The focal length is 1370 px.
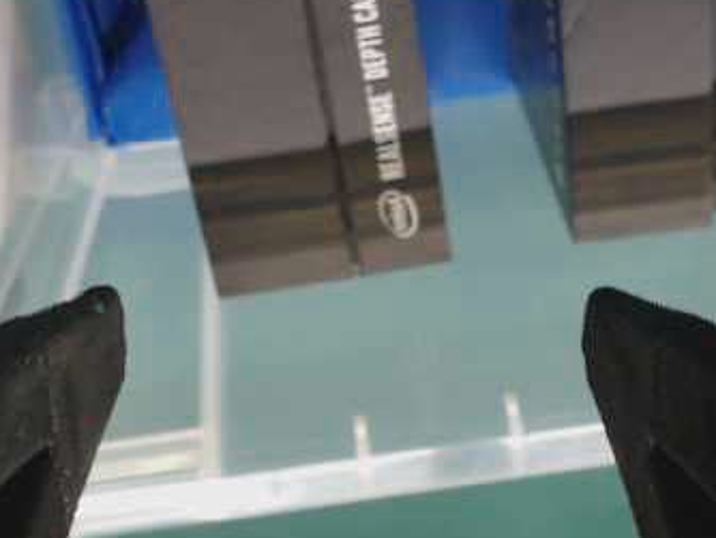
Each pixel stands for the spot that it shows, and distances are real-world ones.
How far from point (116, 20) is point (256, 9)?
0.098 metres

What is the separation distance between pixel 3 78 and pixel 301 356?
88 millimetres

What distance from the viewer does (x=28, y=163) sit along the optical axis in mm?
304

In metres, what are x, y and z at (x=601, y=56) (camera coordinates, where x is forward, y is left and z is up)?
(0.279, -0.050, 0.043)

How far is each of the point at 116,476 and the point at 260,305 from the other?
62 millimetres

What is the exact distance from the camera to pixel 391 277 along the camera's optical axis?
0.315 metres

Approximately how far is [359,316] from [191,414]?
0.046 meters

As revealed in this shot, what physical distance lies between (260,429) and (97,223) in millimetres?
104

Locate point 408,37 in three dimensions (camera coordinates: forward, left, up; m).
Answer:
(0.275, -0.010, 0.047)

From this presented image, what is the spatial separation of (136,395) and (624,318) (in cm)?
16.0

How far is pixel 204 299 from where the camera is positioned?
1.037 feet

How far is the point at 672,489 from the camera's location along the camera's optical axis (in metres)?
0.139

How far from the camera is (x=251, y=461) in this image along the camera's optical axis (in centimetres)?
26.7

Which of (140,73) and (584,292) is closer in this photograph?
(584,292)

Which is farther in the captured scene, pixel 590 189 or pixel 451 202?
pixel 451 202

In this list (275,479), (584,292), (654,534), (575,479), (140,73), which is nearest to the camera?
(654,534)

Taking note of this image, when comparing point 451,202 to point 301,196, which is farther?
point 451,202

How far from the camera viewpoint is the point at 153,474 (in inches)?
10.43

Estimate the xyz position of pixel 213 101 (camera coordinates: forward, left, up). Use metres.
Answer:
(0.279, 0.030, 0.034)

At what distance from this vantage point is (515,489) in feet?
1.580

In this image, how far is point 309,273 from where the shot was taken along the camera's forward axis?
0.979 ft

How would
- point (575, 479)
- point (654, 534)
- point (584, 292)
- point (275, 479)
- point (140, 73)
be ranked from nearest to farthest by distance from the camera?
point (654, 534) < point (275, 479) < point (584, 292) < point (140, 73) < point (575, 479)

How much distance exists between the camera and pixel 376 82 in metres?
0.280
